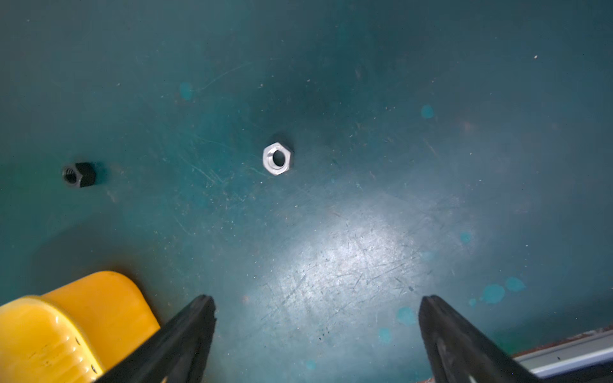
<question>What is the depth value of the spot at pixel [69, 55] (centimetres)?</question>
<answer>21.2 cm</answer>
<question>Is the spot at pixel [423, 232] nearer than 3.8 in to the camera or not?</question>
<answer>No</answer>
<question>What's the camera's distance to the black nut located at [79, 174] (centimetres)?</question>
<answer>21.7 cm</answer>
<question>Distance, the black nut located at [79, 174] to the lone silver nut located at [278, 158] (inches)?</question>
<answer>8.2 in</answer>
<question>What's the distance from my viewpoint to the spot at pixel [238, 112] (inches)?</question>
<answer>7.6 in</answer>
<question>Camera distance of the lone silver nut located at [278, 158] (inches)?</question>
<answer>7.6 in</answer>
